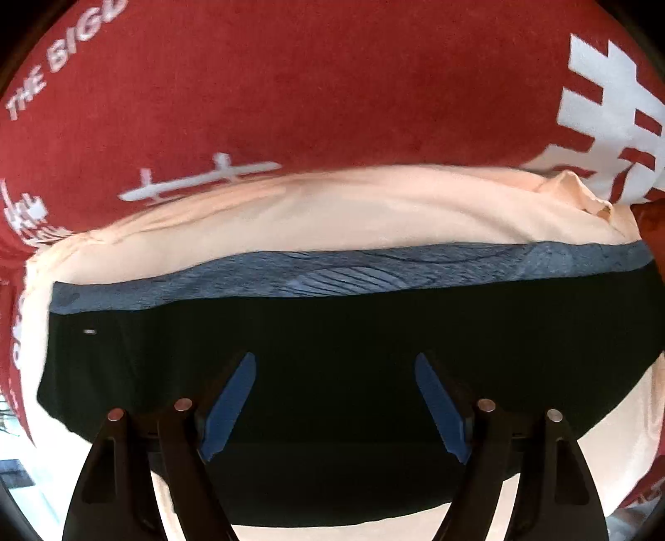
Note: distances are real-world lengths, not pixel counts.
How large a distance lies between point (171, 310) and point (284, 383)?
0.106 metres

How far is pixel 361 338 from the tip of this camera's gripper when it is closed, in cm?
2.7

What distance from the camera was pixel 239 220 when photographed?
210 millimetres

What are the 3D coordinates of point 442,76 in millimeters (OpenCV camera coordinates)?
(59, -112, 97)

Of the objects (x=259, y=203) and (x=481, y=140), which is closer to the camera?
(x=481, y=140)

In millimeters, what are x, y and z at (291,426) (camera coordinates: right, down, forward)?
(-26, 87, 138)

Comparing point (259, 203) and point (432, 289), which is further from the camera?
point (259, 203)

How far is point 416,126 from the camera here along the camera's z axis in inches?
5.21

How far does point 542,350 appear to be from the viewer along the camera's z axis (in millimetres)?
129

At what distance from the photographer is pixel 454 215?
0.171 m

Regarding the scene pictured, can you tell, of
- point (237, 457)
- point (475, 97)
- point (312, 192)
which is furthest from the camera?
point (312, 192)

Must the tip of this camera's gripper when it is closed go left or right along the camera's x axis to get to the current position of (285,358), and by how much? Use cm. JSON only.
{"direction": "left", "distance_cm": 3.0}

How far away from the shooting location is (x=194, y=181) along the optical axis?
0.156 metres

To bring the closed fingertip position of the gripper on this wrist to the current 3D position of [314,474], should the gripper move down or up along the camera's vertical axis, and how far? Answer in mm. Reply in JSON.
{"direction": "down", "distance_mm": 80}

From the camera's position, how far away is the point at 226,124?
12.2 cm

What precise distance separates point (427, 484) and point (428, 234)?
0.543ft

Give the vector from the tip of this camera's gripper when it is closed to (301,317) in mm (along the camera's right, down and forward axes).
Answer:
(-20, -13, 30)

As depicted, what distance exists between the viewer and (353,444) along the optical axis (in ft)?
0.424

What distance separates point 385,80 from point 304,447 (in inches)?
8.40

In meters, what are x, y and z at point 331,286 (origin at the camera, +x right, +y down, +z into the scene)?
(-0.002, 0.002, 0.156)

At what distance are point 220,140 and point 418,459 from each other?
0.743 ft

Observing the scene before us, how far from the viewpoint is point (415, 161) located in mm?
166

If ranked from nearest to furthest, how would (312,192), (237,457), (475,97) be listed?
(475,97) < (237,457) < (312,192)

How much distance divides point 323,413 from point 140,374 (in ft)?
0.526

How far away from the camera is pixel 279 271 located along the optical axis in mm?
158

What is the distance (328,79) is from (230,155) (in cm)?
7.9
